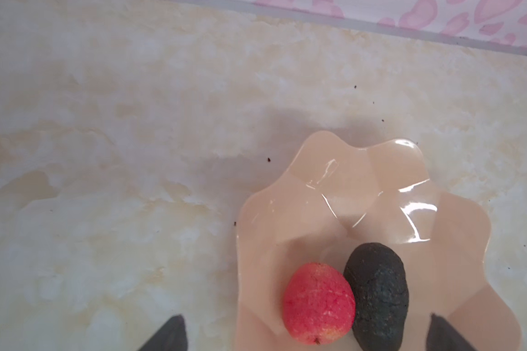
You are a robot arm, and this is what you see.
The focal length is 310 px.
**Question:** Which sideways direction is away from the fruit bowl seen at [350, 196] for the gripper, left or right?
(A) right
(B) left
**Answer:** (B) left

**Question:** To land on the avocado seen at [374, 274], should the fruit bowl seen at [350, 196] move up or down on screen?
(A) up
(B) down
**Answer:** (B) down

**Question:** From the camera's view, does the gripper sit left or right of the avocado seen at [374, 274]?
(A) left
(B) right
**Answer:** (A) left

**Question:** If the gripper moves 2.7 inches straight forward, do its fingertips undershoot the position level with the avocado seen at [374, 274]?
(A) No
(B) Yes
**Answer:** (B) Yes

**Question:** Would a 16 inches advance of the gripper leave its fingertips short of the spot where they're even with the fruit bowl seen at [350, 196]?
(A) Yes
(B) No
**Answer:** (B) No

